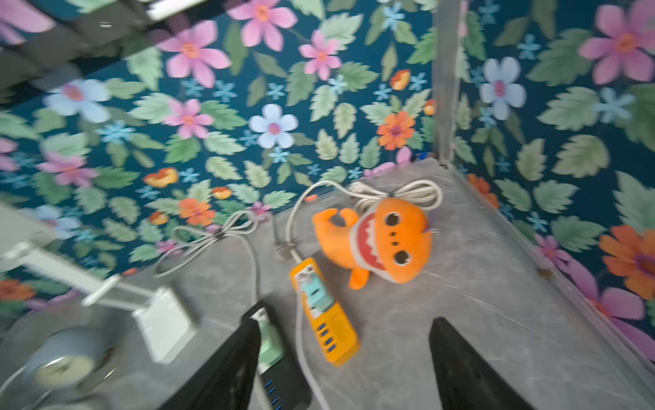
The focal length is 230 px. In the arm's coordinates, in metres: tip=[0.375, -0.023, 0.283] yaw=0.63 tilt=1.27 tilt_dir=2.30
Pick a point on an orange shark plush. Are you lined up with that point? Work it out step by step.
Orange shark plush: pixel (383, 242)
Where the gripper would land if lowered vertically: (406, 409)
Gap right in the image ≈ 0.009 m, ignoring height (the point only appears left of the landing spot because of the viewpoint)
Gap up in the image ≈ 0.160 m
Image right, in the arm's axes = (cos(yaw), sin(yaw)) = (cos(0.63), sin(0.63)) = (0.808, 0.589)
Image up, in the arm's axes = (-sin(yaw), cos(yaw)) = (-0.589, 0.808)
Move = gap right · image right + gap up · image up = 0.009 · (0.808, 0.589) + 0.160 · (-0.589, 0.808) = (-0.087, 0.135) m
New position = tip + move = (0.375, -0.023) + (-0.087, 0.135) = (0.288, 0.112) m
Length of the move = √((-0.087)² + 0.135²) = 0.161 m
Lined up (within 0.02 m)? 0.161 ≥ 0.02, so no
